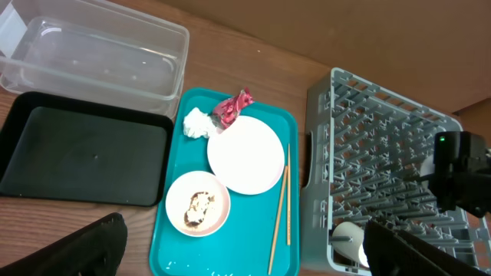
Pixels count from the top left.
Input: Quick one: is the gripper right or left of the teal tray at pixel (229, 253) in the frame?
Output: Right
Input: For the gripper to distance itself from the white bowl at pixel (196, 181), does it need to move left or right?
Output: Right
Input: Image-space vertical direction needed to move the teal tray at pixel (229, 253) onto the white bowl at pixel (196, 181): up or down?
Output: Up
